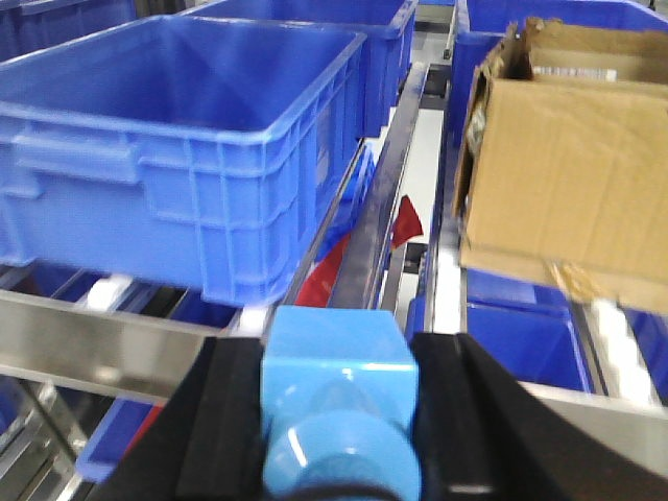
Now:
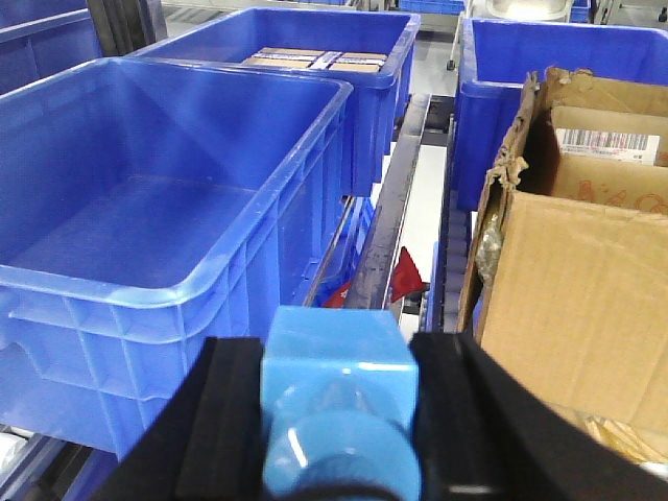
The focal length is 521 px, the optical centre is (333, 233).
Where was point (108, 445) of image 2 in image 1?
[198, 281]
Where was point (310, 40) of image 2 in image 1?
[320, 14]
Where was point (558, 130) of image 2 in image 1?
[535, 67]
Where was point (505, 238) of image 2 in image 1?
[488, 116]
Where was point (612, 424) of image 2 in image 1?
[570, 268]
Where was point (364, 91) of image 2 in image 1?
[376, 41]
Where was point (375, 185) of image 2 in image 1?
[382, 128]
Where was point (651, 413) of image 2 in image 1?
[596, 251]
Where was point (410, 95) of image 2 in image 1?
[411, 63]
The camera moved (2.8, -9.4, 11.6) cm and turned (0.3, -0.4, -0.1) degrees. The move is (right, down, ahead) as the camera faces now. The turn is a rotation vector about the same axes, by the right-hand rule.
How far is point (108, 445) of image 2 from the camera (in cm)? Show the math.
In image 1: (198, 281)
Lens distortion: small
With the camera's turn undone = (198, 281) rotated by (-0.3, 0.4, 0.1) degrees = (202, 283)
Parallax in y = 283 - 445 = -162 px
Pixels from centre = 283 - 233 = 50 px
Depth = (focal length × move down - pixels from centre × move ahead) / parallax = (521 × (-9.4) - 50 × 11.6) / (-162) = (-4897.4 - 580) / (-162) = -5477.4 / (-162) = 33.8 cm
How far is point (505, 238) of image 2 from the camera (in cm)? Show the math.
In image 1: (488, 116)
Lens distortion: small
With the camera's turn undone = (488, 116) rotated by (-0.3, 0.4, 0.1) degrees = (492, 119)
Parallax in y = 119 - 238 = -119 px
Pixels from centre = 119 - 233 = -114 px
Depth = (focal length × move down - pixels from centre × move ahead) / parallax = (521 × (-9.4) - (-114) × 11.6) / (-119) = (-4897.4 - (-1322.4)) / (-119) = -3575 / (-119) = 30.0 cm
